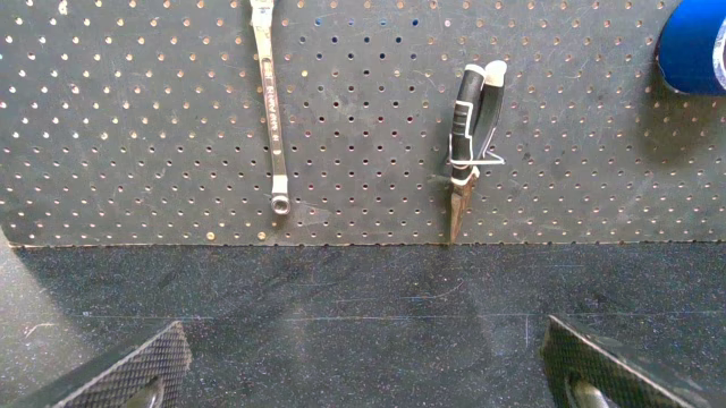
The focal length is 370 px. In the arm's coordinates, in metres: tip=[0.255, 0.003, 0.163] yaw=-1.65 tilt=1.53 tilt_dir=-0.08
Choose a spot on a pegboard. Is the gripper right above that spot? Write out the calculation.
Pegboard: pixel (137, 113)
Where the gripper would land: below the picture
Error right in the picture ≈ -0.207 m
Error up in the picture ≈ 0.238 m
Picture right, in the arm's axes = (cos(yaw), sin(yaw)) = (cos(-1.65), sin(-1.65)) = (-0.079, -0.997)
Picture up, in the arm's axes = (-sin(yaw), cos(yaw)) = (0.997, -0.079)
Move = error right × picture right + error up × picture up = -0.207 × (-0.079, -0.997) + 0.238 × (0.997, -0.079) = (0.254, 0.188) m
Goal = tip + move = (0.255, 0.003) + (0.254, 0.188) = (0.509, 0.191) m
Distance to move = √(0.254² + 0.188²) = 0.316 m
Lined up (within 0.02 m)? 0.316 ≥ 0.02, so no
